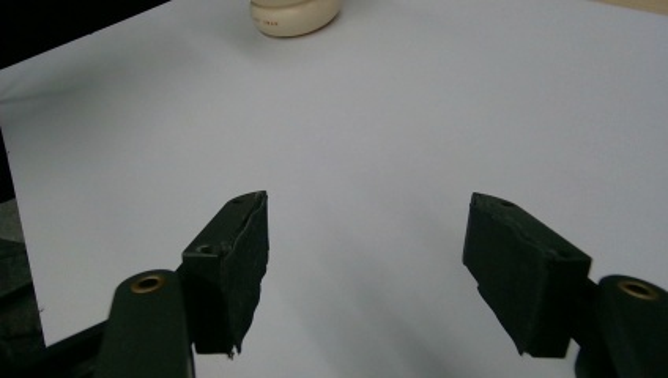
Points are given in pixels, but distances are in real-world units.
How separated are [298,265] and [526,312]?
0.459 ft

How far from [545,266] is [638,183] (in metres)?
0.18

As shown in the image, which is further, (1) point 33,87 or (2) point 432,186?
(1) point 33,87

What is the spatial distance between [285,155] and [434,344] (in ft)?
0.53

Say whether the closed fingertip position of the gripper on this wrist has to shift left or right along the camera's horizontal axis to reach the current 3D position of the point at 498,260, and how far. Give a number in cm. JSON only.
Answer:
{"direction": "right", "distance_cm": 3.2}

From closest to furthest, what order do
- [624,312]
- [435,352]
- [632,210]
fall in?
[624,312] < [435,352] < [632,210]

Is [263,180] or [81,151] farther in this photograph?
[81,151]

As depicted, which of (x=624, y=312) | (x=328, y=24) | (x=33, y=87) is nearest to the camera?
(x=624, y=312)

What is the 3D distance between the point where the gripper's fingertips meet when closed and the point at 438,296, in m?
0.09

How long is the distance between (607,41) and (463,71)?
11.5cm

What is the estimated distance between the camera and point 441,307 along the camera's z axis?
169 mm

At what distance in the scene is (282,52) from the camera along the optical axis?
35.4 centimetres

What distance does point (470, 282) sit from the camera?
0.17 m

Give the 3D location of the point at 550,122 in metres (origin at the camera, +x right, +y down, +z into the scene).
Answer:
(0.148, -0.045, 0.232)

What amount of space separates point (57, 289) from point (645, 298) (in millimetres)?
285

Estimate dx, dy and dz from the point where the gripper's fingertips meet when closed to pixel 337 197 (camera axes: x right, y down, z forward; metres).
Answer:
(-0.006, -0.001, 0.111)

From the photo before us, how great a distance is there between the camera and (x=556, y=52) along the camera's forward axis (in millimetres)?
277

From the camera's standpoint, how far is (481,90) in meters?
0.26

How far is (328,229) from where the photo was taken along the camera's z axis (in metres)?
0.21

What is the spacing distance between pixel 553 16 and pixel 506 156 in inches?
7.37

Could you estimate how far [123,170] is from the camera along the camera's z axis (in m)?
0.28

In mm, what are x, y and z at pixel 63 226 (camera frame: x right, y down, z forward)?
(-201, 28, 253)

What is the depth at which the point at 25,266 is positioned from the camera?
0.29 m

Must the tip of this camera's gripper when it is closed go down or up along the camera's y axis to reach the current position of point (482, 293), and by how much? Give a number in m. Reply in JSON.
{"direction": "down", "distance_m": 0.022}

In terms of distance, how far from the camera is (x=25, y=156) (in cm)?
31.8

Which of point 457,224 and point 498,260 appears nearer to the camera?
point 498,260

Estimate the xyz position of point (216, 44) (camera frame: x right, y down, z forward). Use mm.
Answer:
(-134, -165, 392)
